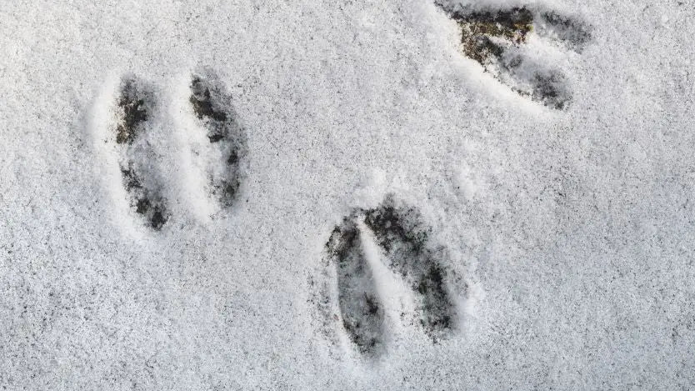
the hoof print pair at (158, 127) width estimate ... 5 centimeters
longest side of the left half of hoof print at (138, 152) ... 6 centimeters
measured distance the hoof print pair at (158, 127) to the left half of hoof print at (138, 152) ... 1 centimeter
